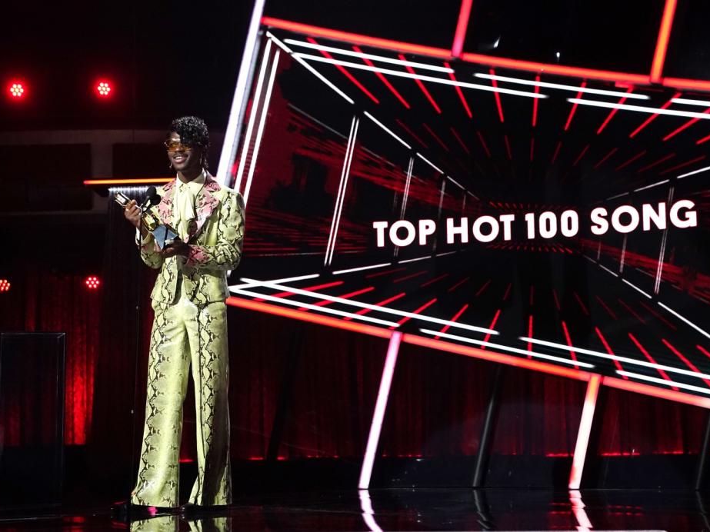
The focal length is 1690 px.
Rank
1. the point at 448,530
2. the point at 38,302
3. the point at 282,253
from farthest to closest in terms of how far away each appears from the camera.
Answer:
1. the point at 38,302
2. the point at 282,253
3. the point at 448,530

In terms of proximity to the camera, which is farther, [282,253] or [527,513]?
[282,253]

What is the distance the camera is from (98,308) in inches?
409

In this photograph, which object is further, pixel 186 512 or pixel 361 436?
pixel 361 436

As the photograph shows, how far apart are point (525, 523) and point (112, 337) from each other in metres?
3.43

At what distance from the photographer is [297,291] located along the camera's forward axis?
8.30 metres

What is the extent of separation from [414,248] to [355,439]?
3.54 ft

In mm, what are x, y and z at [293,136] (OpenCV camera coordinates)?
(-305, -643, 8399)

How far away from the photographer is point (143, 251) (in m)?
5.92

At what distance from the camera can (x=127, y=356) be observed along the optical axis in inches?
340

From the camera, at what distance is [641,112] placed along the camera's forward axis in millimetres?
8412

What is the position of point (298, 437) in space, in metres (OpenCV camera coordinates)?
(-0.30, 0.89, 8.81)

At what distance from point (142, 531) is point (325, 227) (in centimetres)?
336

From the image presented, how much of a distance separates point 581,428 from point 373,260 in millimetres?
1396

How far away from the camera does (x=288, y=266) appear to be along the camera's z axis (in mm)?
8266

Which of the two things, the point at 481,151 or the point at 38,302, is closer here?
the point at 481,151

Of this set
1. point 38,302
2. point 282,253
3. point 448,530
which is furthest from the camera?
point 38,302

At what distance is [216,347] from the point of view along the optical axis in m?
6.03

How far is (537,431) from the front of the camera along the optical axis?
28.8ft

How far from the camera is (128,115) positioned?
9197 millimetres

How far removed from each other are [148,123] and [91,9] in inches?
26.6

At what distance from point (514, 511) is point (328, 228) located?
229 centimetres

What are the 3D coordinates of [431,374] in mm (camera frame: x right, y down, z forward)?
(406, 580, 9015)
